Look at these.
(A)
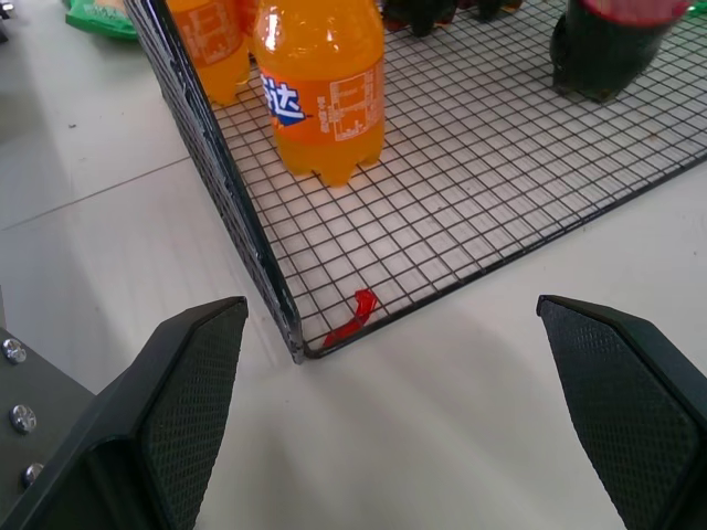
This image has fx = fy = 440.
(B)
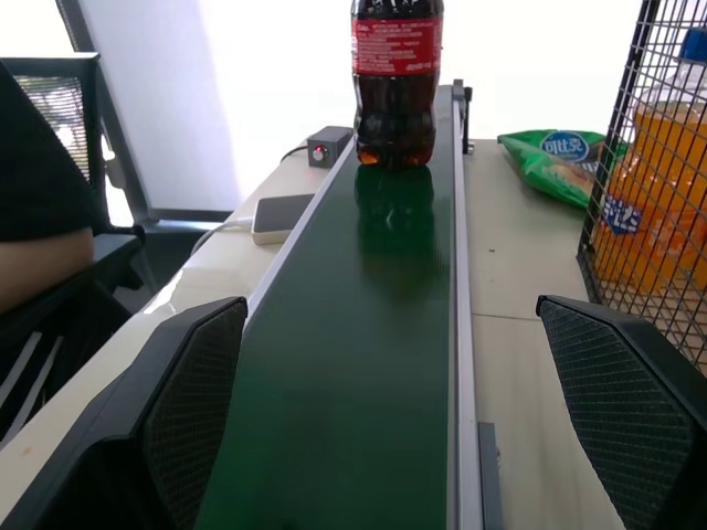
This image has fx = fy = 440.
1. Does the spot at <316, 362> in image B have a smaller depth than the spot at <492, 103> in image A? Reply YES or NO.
YES
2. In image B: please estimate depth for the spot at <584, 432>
8.4 centimeters
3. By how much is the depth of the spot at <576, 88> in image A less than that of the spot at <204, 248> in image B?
12.8 centimeters
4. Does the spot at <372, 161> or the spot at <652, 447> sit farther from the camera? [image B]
the spot at <372, 161>
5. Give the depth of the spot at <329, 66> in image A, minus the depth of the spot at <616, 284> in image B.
-10.0 centimeters
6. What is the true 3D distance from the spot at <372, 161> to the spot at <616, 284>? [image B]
19.0 centimeters
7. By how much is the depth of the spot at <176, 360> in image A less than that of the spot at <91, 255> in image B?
53.5 centimeters
